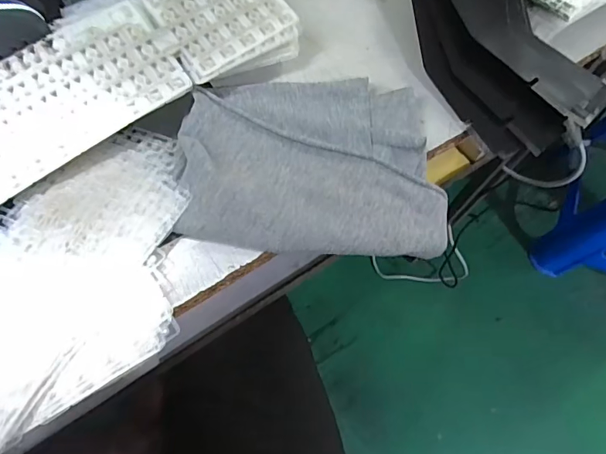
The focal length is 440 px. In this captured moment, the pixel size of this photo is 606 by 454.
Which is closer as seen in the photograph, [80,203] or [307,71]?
[80,203]

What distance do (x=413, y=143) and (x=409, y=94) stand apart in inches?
1.65

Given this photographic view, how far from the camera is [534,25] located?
29.6 centimetres

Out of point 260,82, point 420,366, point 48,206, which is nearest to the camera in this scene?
point 48,206

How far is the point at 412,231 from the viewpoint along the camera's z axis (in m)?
0.281

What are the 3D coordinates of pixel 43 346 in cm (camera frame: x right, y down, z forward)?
(-13.7, 6.2, 24.1)

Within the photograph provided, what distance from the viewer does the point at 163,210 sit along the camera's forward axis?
0.884ft

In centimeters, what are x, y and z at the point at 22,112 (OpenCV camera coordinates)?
(-17.3, -7.2, 26.9)

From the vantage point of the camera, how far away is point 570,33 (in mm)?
381

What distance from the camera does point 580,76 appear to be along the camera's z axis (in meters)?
0.276

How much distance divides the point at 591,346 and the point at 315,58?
1.155m

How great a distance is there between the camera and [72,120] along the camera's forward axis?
0.897 ft

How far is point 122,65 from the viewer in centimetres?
28.1

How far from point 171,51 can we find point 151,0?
0.045m

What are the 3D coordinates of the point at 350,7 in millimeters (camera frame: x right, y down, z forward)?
(38, -176, 339)

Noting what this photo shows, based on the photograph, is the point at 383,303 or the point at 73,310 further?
the point at 383,303

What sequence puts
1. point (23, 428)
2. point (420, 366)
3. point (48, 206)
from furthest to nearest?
point (420, 366), point (48, 206), point (23, 428)

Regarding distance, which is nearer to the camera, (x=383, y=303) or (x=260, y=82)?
(x=260, y=82)

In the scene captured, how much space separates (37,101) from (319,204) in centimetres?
18.7

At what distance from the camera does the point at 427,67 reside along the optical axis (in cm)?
31.1

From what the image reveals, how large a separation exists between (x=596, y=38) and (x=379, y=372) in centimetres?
87.2

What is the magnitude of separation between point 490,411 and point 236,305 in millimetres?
880

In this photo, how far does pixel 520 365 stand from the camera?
1.122m
